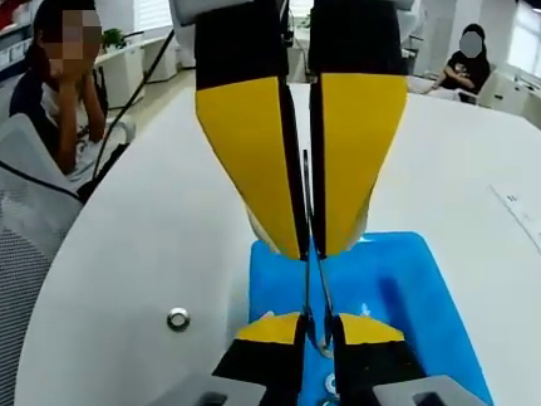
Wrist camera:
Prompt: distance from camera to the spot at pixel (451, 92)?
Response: Roughly 159.1 centimetres

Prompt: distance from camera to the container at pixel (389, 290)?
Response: Roughly 18.8 centimetres

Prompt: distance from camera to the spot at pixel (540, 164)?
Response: Roughly 35.4 centimetres

